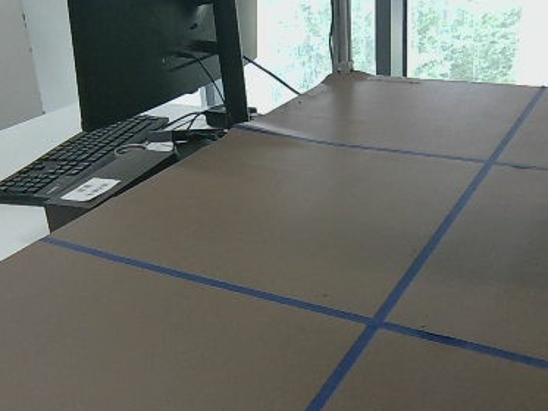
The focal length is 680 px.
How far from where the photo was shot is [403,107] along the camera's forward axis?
43.81 inches

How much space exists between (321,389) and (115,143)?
2.832 feet

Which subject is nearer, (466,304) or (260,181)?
(466,304)

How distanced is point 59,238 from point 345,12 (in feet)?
2.47

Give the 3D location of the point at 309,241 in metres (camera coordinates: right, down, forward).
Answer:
(0.037, 0.038, 0.713)

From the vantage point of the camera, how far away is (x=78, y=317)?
1.994ft

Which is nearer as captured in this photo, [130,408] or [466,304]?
[130,408]

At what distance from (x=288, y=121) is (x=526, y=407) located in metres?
0.69

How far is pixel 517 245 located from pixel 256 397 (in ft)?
1.07

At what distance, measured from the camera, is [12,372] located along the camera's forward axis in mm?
543

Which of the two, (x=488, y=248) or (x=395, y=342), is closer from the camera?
(x=395, y=342)

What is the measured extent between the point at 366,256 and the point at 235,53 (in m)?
0.58

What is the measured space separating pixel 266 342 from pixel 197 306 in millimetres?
88

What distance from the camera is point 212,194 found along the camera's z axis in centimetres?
84.2

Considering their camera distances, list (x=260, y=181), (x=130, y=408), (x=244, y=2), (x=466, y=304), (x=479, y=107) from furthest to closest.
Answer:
(x=244, y=2) → (x=479, y=107) → (x=260, y=181) → (x=466, y=304) → (x=130, y=408)

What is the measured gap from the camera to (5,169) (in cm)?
122.0

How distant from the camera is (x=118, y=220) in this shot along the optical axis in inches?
31.01

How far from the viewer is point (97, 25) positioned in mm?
944

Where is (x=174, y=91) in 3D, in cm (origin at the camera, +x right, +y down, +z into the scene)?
(-16.2, -18.5, 111.2)

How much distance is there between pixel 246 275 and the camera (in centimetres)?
65.5

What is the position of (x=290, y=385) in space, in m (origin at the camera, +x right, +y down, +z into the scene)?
(0.012, 0.133, 0.505)

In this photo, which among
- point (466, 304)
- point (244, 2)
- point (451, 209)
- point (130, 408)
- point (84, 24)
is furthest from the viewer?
point (244, 2)

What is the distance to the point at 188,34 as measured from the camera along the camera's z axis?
1.12 m
